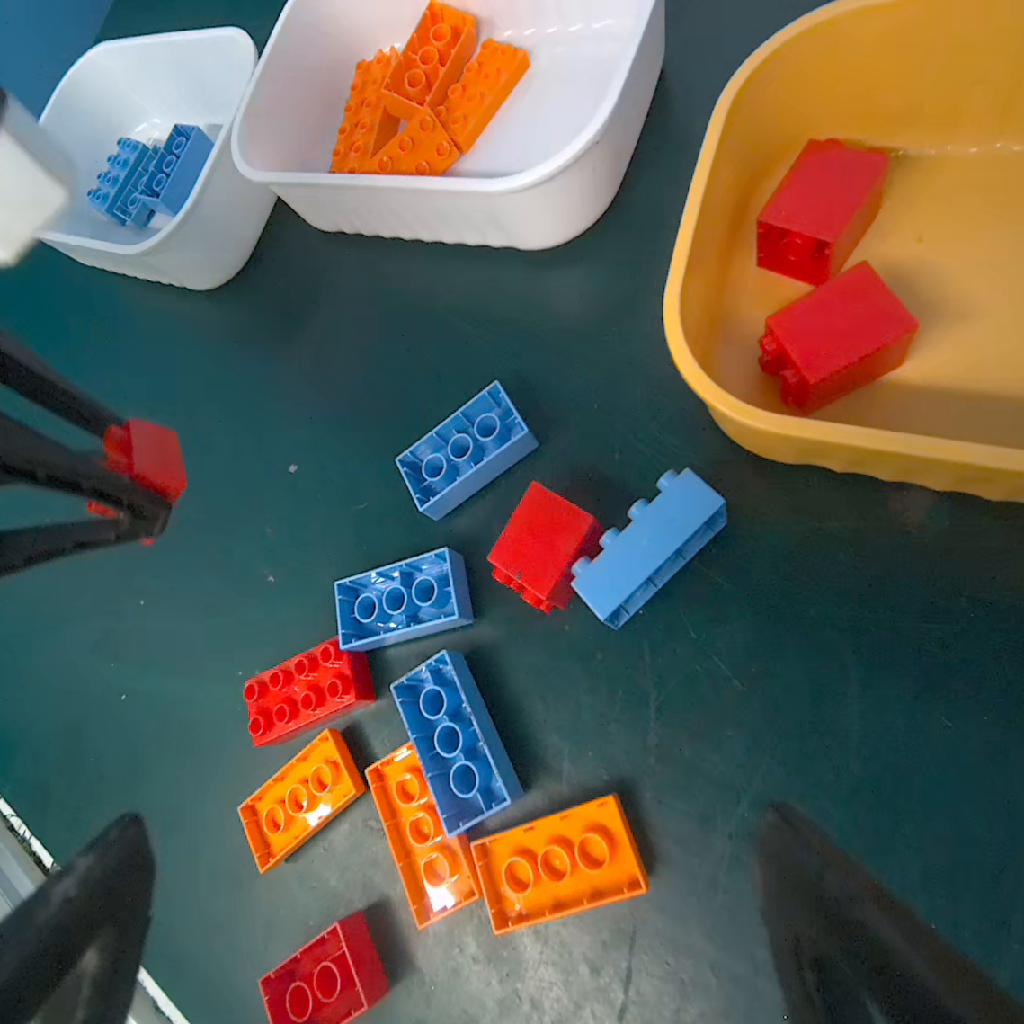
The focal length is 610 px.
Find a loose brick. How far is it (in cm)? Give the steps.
Position in the image: (557, 865)
Opposite edges: (483, 889), (635, 842)
Size in the image = √((635 - 483)² + (889 - 842)²) = 159 px
True size ≈ 6.6 cm
Distance = focal length × true size / size in the image = 610 × 6.6 / 159 = 25.3 cm
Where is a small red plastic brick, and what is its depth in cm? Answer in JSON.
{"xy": [146, 458], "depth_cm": 21.9}
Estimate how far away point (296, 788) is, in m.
0.300
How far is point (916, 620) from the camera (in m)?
0.223
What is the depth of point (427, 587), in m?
0.296
